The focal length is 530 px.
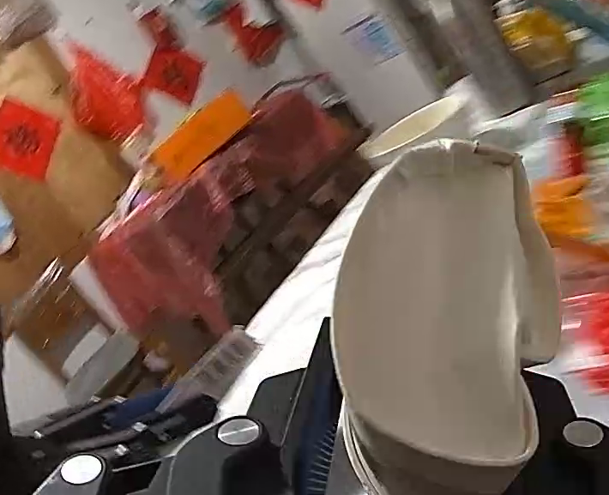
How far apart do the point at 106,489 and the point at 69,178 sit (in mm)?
2559

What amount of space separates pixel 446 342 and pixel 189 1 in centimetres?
330.2

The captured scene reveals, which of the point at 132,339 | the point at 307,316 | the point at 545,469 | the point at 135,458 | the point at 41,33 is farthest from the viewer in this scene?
the point at 41,33

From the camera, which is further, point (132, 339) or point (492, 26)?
point (132, 339)

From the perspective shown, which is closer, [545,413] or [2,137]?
[545,413]

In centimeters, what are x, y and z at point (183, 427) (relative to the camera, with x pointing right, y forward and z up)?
(-6.6, 25.9, -9.3)

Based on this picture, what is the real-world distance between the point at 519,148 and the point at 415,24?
2.386 m

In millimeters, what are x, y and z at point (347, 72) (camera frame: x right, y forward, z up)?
(219, 2776, 953)

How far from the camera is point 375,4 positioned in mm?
2397

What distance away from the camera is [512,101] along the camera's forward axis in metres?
0.551

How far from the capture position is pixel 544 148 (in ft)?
1.396

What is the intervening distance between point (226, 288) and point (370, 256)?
1.626 metres

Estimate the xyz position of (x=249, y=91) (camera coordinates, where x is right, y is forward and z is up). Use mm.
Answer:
(-362, 3152, 946)

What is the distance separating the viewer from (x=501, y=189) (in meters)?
0.097

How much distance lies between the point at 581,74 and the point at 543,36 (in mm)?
75

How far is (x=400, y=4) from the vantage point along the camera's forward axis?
2.513 metres

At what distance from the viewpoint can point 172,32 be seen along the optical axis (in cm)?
284.5

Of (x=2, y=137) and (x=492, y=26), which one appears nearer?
(x=492, y=26)

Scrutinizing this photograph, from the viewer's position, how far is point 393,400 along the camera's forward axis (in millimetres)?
83

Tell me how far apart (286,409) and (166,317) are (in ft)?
7.564

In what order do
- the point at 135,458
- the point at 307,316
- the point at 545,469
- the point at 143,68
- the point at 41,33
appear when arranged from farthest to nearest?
the point at 143,68 → the point at 41,33 → the point at 307,316 → the point at 135,458 → the point at 545,469

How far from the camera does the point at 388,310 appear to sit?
0.295ft

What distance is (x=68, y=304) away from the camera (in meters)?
2.208
